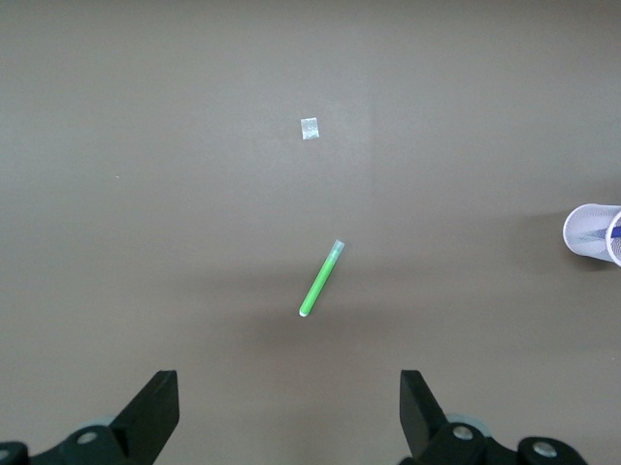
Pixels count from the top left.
- Depth reading at the spot at (277, 156)? No need to be exact.
- 567 mm
- camera to the small pale scrap near (310, 128) distance pls
No need to be exact.
- 561 mm
- Distance of the green pen near (320, 280) from the lens? No need to be exact.
- 582 mm
